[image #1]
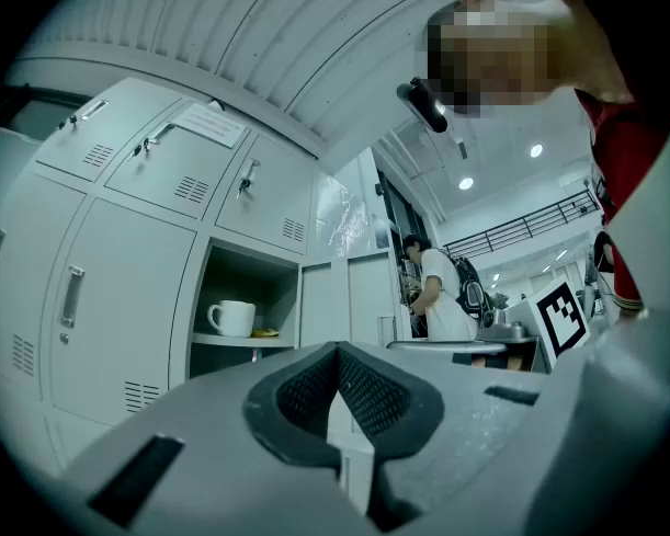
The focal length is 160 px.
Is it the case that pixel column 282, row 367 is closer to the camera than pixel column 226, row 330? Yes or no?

yes

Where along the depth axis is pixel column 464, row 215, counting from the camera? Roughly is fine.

about 187 inches

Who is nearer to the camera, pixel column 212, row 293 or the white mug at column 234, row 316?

the white mug at column 234, row 316

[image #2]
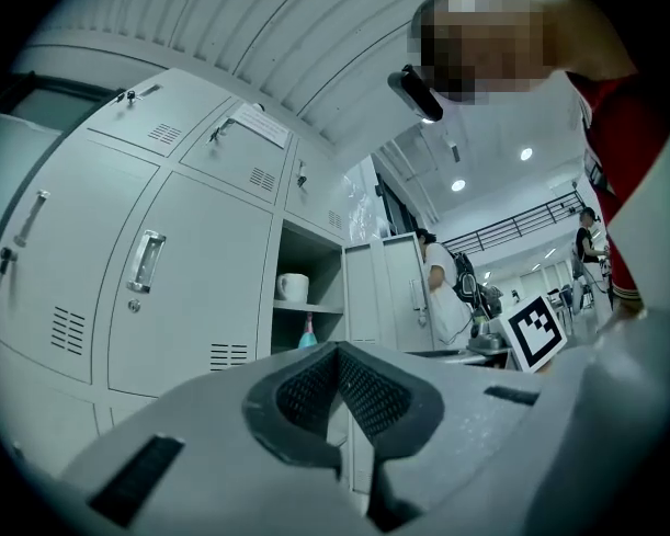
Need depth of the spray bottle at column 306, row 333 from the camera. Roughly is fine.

about 20 inches

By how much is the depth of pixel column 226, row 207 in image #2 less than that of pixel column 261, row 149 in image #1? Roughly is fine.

6 inches

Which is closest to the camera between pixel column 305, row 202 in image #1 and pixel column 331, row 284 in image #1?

pixel column 331, row 284 in image #1

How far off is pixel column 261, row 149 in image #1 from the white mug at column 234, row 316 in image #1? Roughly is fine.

about 21 inches

